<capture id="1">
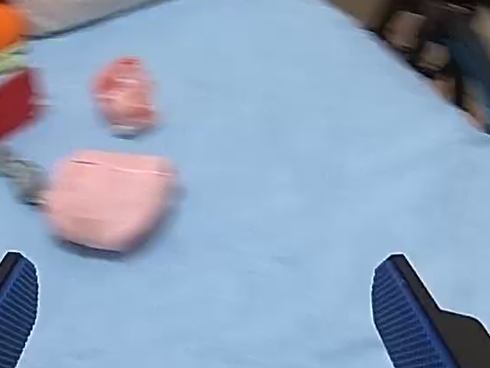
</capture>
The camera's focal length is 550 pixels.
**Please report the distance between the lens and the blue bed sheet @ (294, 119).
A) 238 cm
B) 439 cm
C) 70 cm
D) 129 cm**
C

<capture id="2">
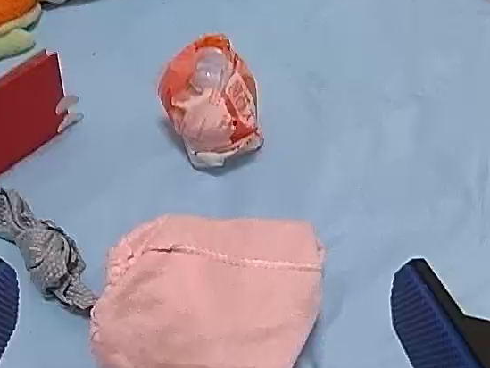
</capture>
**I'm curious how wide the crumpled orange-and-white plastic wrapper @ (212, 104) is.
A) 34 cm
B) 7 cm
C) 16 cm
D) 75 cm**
B

